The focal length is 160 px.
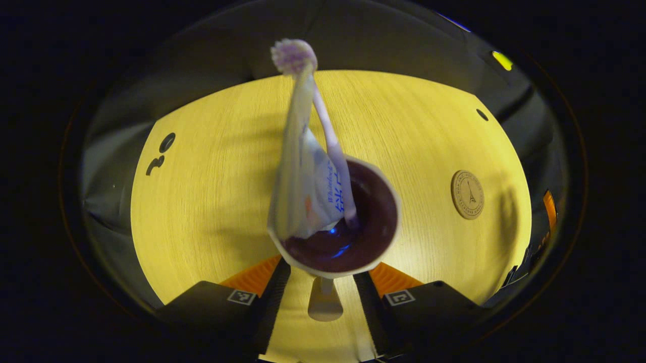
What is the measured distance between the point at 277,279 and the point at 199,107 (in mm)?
377

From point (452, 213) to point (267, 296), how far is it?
248 millimetres

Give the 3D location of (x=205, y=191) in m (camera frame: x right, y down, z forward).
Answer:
(-0.159, 0.012, 0.180)

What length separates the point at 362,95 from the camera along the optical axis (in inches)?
9.38

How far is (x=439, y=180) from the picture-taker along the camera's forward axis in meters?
0.193

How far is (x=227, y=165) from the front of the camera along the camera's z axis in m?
0.192

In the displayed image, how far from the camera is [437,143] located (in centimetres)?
21.4

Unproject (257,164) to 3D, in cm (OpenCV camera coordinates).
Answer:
(-8.2, -2.9, 19.4)

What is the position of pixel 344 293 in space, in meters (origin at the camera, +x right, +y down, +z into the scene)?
(0.027, 0.146, 0.148)

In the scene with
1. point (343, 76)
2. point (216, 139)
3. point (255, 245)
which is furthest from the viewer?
point (343, 76)

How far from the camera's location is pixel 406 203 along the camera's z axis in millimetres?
182

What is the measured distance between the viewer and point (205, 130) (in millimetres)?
212

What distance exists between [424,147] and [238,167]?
0.273 m

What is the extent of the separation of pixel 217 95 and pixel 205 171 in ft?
0.691

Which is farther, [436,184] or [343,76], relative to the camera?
[343,76]

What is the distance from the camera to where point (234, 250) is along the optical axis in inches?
6.27

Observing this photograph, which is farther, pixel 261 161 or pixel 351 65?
pixel 351 65

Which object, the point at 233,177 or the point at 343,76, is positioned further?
the point at 343,76

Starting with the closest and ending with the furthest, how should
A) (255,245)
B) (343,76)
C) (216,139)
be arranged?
1. (255,245)
2. (216,139)
3. (343,76)

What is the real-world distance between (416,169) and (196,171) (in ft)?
1.052

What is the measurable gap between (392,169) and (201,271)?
0.312 metres

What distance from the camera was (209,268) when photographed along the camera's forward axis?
0.148 metres

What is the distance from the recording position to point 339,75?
0.848ft
